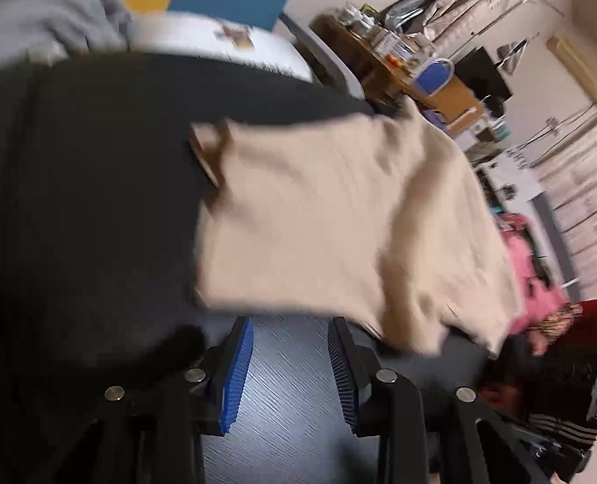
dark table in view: Yes.
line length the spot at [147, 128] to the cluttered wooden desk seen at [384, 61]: 113.0 cm.
